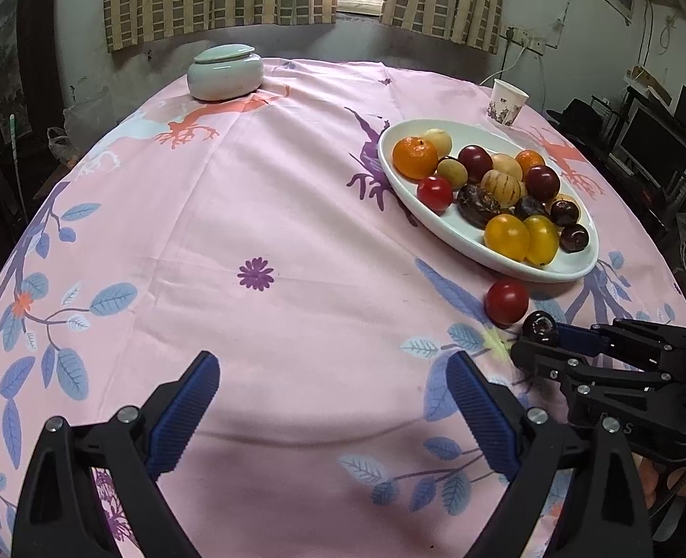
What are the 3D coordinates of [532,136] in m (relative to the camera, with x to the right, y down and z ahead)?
(0.364, -0.266, 0.435)

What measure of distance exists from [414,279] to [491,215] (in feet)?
0.32

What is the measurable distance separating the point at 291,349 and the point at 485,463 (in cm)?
13.3

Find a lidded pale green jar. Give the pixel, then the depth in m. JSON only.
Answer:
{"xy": [225, 76], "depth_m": 0.368}

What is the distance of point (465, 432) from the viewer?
0.467 feet

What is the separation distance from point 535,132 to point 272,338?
1.992 ft

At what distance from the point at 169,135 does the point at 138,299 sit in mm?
265

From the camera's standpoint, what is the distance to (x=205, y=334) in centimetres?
16.6

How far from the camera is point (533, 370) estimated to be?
0.514 feet

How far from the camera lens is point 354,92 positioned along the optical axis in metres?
0.44

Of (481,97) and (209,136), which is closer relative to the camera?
(209,136)

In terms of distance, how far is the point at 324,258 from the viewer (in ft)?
0.69

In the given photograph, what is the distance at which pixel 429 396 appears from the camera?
156mm

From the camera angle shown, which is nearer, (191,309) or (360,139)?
(191,309)

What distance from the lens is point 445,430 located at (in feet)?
0.47

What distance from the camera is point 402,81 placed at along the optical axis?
51.3 centimetres

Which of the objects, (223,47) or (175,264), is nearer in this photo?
(175,264)

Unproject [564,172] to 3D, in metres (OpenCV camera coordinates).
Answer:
(0.361, -0.168, 0.361)

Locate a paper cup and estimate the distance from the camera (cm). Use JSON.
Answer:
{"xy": [505, 103], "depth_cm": 40.3}
